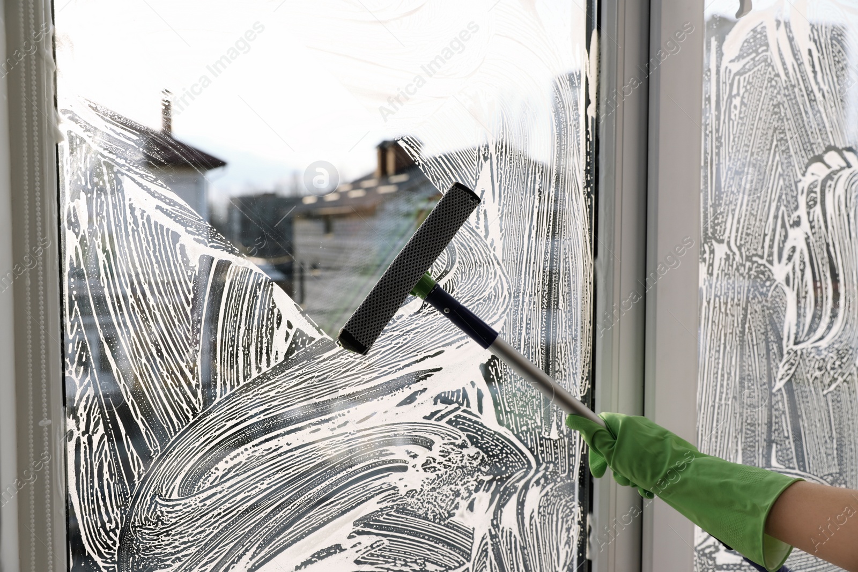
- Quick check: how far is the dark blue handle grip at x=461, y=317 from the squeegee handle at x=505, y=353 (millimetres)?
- Around 85 millimetres, point to point.
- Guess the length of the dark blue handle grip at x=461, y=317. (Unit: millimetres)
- It measures roughly 110 millimetres.
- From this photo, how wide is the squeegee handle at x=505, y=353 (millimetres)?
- My estimate is 24 millimetres.
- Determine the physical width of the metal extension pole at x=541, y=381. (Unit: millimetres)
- Just about 24 millimetres.
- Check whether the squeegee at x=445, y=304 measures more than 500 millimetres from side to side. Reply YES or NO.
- NO.
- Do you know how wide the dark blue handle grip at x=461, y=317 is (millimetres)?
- Maybe 25 millimetres.
